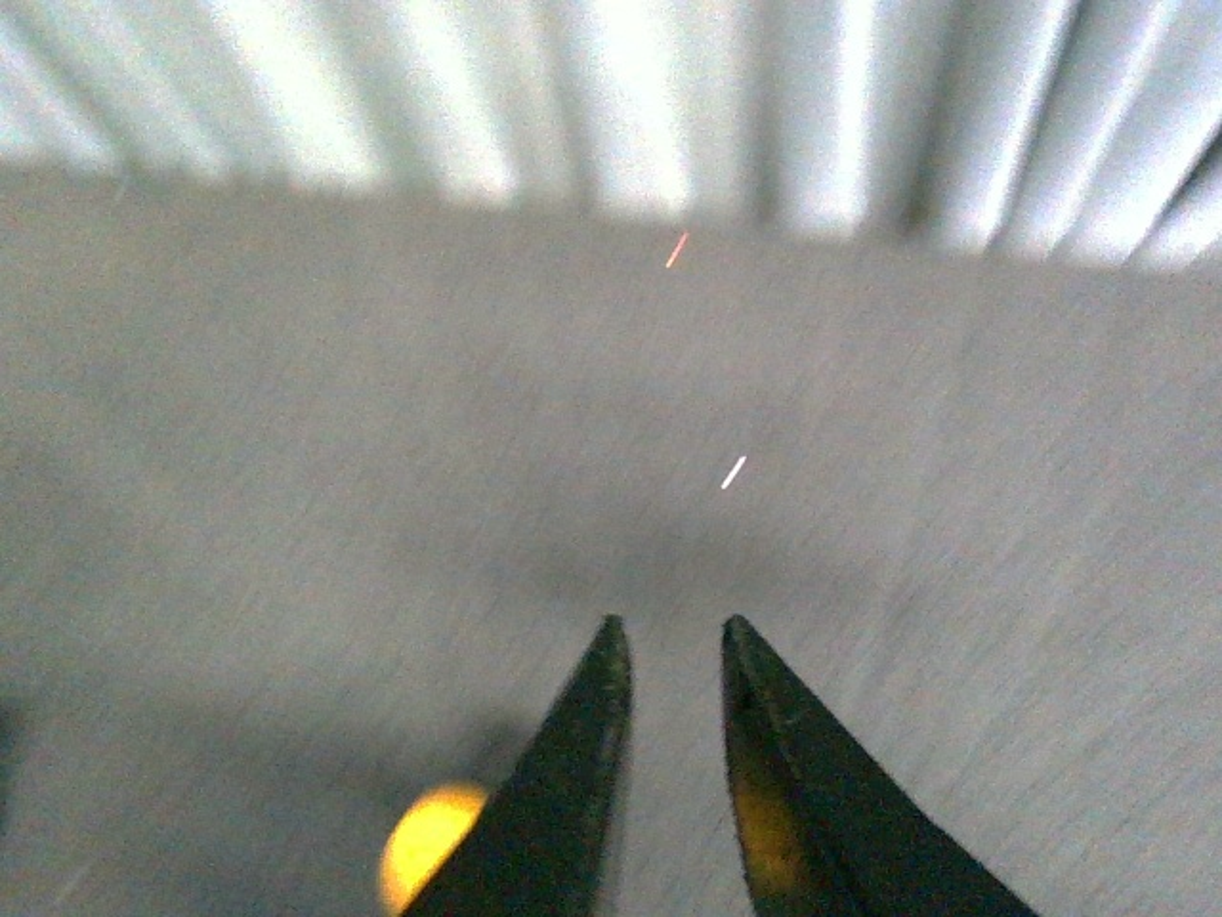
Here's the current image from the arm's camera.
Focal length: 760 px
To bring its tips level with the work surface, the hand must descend 24.2 cm.
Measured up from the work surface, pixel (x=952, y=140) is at 5.6 cm.
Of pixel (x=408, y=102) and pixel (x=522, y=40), pixel (x=408, y=102) is lower.
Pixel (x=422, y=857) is 7.3 cm above the work surface.
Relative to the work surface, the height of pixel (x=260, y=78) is 8.2 cm.
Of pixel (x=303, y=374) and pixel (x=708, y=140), pixel (x=303, y=374) is lower.
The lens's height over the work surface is 33.7 cm.
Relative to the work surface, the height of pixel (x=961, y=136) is 6.2 cm.
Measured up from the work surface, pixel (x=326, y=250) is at 0.0 cm.
